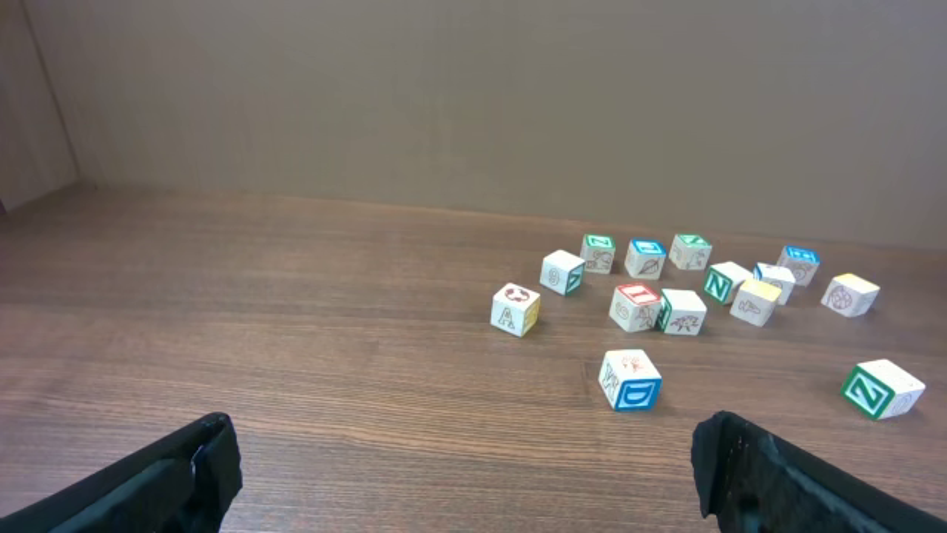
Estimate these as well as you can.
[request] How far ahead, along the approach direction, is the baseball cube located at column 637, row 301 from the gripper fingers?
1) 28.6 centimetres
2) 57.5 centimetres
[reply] 1) 28.6 centimetres
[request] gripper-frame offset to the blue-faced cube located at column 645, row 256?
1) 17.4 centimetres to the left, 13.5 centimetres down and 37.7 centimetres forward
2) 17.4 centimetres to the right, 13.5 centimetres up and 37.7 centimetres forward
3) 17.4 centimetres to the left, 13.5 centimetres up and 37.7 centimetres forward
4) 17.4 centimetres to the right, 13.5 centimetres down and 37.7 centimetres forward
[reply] 4) 17.4 centimetres to the right, 13.5 centimetres down and 37.7 centimetres forward
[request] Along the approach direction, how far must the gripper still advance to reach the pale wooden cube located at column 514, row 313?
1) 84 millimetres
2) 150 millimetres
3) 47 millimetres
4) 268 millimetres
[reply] 4) 268 millimetres
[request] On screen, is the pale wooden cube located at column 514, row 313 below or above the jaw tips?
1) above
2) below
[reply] 1) above
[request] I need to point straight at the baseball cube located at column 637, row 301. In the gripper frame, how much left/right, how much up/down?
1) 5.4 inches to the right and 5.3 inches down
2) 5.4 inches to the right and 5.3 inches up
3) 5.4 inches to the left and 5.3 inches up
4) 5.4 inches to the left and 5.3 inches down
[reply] 1) 5.4 inches to the right and 5.3 inches down
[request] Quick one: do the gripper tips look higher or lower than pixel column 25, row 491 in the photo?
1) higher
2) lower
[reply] 1) higher
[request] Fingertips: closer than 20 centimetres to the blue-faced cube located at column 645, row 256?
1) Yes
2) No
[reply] 2) No
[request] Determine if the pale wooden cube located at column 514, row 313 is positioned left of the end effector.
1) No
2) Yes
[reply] 1) No
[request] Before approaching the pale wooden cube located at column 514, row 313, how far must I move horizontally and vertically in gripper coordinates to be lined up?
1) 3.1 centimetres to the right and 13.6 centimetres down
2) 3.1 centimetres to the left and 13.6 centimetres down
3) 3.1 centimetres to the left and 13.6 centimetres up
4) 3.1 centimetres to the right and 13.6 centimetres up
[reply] 1) 3.1 centimetres to the right and 13.6 centimetres down
